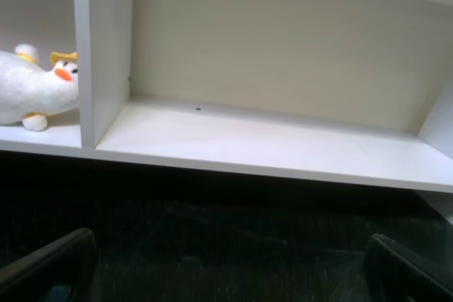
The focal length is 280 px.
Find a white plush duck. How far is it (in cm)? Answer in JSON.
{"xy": [15, 92], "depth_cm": 27.7}
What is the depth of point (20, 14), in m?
0.377
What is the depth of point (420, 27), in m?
0.457
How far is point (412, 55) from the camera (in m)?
0.477
